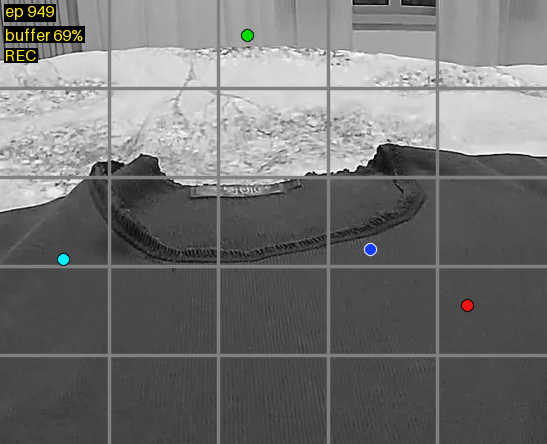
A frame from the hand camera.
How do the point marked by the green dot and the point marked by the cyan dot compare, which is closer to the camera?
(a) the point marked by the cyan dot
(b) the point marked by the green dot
(a)
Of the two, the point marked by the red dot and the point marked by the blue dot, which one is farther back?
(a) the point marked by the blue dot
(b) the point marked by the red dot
(a)
